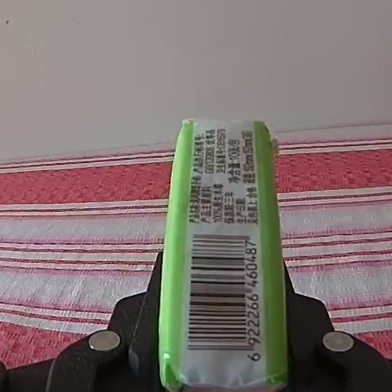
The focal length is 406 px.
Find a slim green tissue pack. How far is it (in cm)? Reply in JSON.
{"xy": [223, 254], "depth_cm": 8.3}
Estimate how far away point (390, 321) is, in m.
0.176
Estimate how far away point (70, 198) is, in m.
0.301
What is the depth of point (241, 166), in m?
0.098
